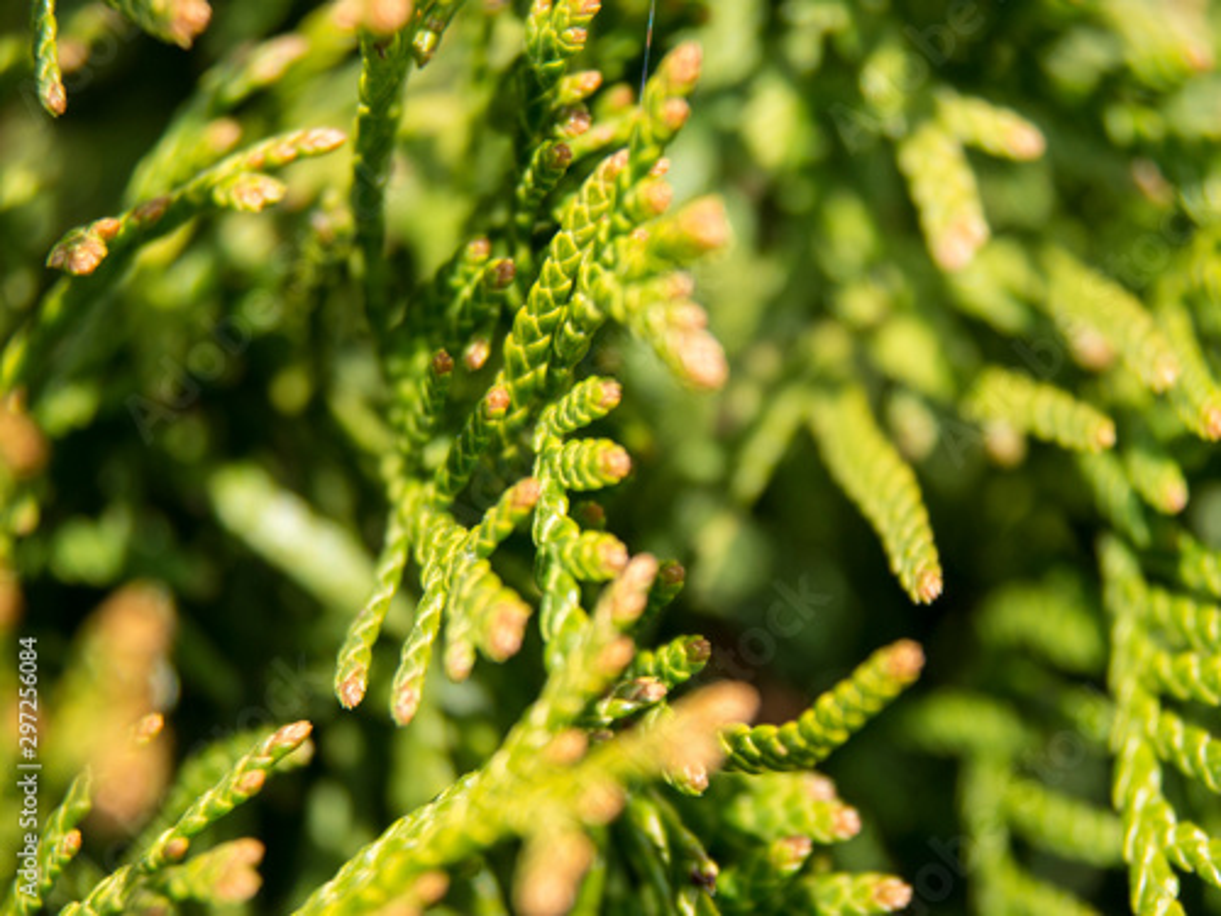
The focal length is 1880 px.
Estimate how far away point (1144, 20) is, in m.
0.103
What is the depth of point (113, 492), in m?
0.102
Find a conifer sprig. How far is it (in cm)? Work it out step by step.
Position in the image: (877, 487)
Endpoints: (826, 392), (936, 597)
Apparent size = √((936 − 826)² + (597 − 392)²) = 233 px
True size ≈ 1.2 cm
Distance = focal length × true size / apparent size = 1880 × 1.2 / 233 = 9.7 cm
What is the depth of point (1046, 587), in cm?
11.0
